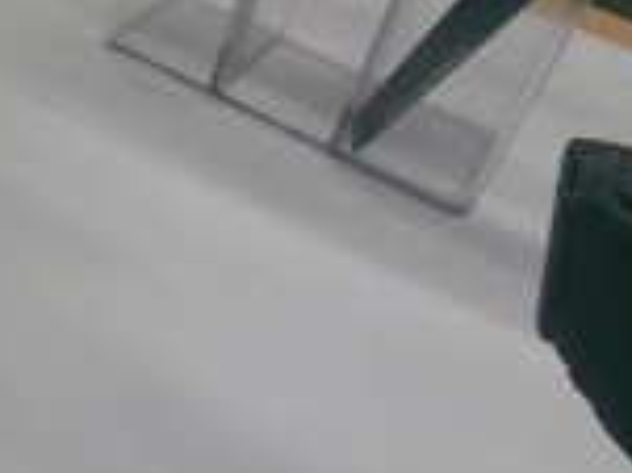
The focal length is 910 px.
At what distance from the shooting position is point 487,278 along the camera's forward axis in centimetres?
26.4

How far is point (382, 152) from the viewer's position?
277 mm

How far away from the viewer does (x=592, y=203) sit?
9.5 cm

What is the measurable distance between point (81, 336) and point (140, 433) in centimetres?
2.6

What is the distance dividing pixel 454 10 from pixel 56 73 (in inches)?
4.60

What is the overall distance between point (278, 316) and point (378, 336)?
0.025 meters

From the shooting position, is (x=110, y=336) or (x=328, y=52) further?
(x=328, y=52)

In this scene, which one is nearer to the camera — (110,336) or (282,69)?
(110,336)

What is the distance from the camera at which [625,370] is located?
0.093 meters

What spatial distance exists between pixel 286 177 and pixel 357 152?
25mm

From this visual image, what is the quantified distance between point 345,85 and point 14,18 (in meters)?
0.112

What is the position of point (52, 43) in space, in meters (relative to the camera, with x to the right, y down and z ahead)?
(-0.084, -0.062, 0.281)

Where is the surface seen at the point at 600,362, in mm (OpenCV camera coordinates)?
(26, 11, 96)

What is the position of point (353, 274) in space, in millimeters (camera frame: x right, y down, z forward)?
(8, 9, 245)

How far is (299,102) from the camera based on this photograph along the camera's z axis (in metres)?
0.278

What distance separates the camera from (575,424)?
0.759 feet

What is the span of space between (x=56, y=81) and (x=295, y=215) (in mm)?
83

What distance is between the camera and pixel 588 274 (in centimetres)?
9.6

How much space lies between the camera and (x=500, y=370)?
0.236 m

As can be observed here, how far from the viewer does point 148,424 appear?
18.6 cm
